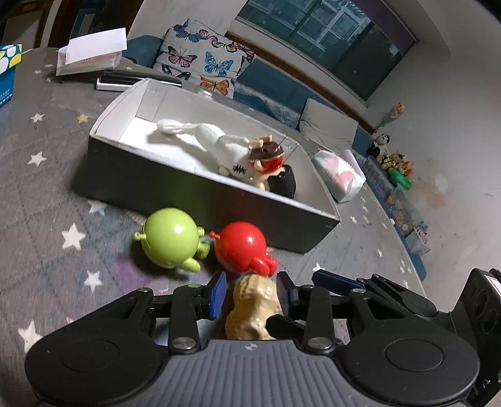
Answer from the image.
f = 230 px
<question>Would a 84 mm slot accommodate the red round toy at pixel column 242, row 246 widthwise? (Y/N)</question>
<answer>Y</answer>
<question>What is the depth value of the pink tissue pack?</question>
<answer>477 mm</answer>
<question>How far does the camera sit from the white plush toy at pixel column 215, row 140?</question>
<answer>295 mm</answer>
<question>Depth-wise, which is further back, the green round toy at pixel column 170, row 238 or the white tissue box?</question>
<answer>the white tissue box</answer>
